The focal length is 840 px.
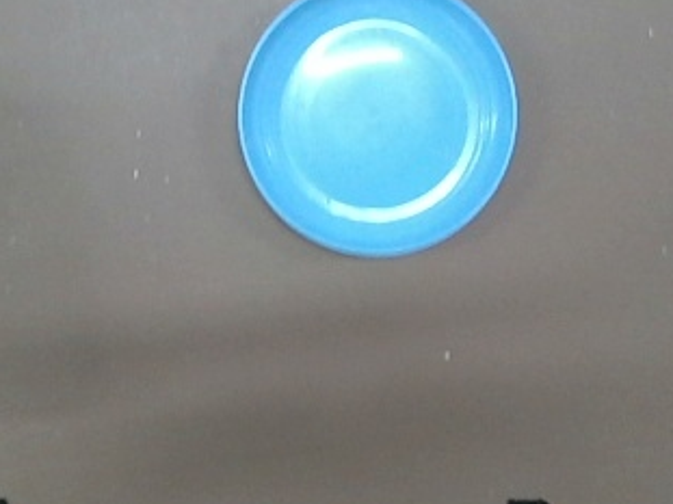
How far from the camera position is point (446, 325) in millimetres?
640

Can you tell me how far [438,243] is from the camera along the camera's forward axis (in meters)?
0.630

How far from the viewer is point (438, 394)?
2.126 feet

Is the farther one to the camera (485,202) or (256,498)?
(256,498)

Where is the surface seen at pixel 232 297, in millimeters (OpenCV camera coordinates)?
(-77, 33, 625)

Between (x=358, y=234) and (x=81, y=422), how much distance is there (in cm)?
25.1

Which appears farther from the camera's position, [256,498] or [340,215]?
[256,498]

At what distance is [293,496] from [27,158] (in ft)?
1.057

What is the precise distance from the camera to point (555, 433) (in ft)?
2.165

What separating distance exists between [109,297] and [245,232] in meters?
0.112

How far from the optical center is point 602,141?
62.7cm

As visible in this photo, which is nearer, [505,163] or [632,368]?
[505,163]

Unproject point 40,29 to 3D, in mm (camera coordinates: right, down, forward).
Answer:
(-212, -159, 584)

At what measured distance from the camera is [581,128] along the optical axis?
24.58 inches

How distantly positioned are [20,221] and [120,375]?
5.32 inches

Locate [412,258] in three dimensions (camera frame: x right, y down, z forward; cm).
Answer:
(5.6, 0.4, 63.0)

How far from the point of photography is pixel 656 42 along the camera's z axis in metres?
0.618

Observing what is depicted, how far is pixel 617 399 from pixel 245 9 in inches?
16.07

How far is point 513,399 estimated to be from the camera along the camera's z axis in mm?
653

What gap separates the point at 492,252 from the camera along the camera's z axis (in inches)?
24.96

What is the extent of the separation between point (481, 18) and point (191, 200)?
0.250m
